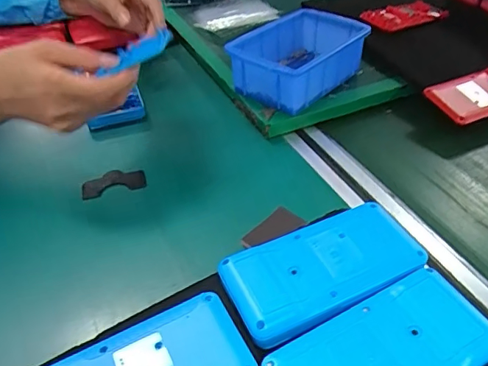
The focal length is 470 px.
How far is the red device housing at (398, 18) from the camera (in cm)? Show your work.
Edge pixels: (359, 17), (448, 12)
Actual size ≈ 12.1 cm
Size in pixels = √((448 - 359)² + (17 - 12)²) = 89 px
Distance = focal length × actual size / size in pixels = 470 × 12.1 / 89 = 63.9 cm
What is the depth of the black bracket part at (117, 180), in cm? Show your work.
Edge pixels: (81, 189), (146, 176)
Actual size ≈ 6.1 cm
Size in pixels = √((146 - 81)² + (189 - 176)²) = 66 px
Distance = focal length × actual size / size in pixels = 470 × 6.1 / 66 = 43.4 cm
